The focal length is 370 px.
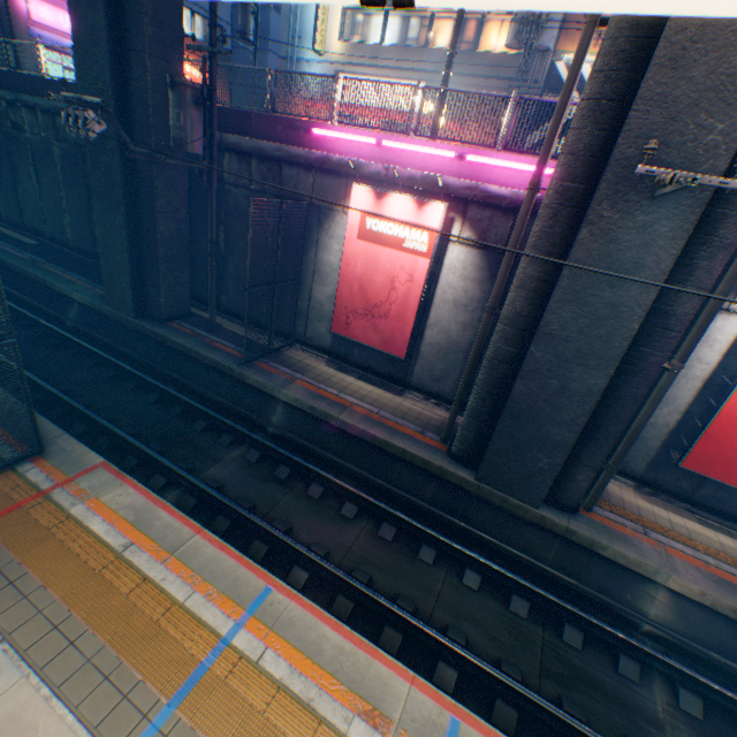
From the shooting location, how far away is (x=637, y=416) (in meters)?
7.62

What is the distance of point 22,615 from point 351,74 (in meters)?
28.0

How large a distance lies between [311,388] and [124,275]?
25.1 ft

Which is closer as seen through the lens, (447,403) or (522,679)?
(522,679)

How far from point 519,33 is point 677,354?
1574 cm

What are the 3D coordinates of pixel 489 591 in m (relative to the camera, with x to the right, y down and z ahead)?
(2.55, 4.68, 7.74)

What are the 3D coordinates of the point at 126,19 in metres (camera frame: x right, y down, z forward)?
(-6.32, -9.11, 9.60)

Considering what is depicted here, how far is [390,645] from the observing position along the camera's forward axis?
6410mm

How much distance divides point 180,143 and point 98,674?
11.2 meters

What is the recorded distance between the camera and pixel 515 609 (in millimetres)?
7441

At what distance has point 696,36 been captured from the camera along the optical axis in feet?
16.6

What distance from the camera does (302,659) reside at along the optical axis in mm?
4984

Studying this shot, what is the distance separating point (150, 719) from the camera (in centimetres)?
418

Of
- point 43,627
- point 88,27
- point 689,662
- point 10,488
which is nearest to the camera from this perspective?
point 43,627

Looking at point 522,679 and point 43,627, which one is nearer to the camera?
point 43,627

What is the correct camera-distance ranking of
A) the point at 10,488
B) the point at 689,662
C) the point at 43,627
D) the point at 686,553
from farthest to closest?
the point at 686,553
the point at 689,662
the point at 10,488
the point at 43,627

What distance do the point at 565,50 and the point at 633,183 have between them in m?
17.8

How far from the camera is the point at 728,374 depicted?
27.0 ft

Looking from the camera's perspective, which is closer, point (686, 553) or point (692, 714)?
point (692, 714)

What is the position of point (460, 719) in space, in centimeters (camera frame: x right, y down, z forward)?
(118, 451, 473)

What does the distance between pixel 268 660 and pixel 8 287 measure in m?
19.0

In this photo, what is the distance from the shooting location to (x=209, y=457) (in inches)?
376

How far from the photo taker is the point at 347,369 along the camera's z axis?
1275 cm
